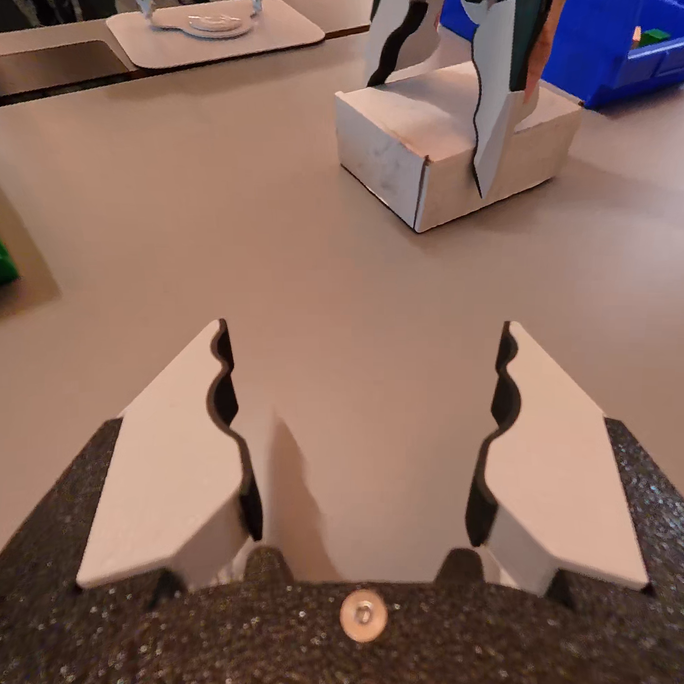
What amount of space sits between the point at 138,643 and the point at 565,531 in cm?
6.5

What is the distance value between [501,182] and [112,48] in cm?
46.1

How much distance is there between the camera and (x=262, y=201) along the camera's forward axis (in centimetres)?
29.8

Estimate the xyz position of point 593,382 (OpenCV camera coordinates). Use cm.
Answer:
(14.5, 2.4, 20.4)

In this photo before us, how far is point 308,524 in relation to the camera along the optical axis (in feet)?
0.54

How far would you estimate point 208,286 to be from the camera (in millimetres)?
248

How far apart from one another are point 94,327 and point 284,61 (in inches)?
15.14

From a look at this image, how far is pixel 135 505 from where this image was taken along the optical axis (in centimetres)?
7.0

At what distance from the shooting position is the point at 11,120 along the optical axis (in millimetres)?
361

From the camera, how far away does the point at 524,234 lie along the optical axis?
278 mm

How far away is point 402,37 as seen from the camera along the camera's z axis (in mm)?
268

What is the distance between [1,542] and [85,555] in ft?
0.50

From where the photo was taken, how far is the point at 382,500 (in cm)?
17.0

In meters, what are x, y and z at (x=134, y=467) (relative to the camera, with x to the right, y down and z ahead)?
(-0.041, 0.025, 0.077)

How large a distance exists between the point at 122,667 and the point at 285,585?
2.0cm

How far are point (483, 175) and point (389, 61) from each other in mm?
114

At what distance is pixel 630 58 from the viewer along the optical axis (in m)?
0.34

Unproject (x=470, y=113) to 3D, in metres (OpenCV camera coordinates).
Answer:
(0.094, -0.161, 0.270)
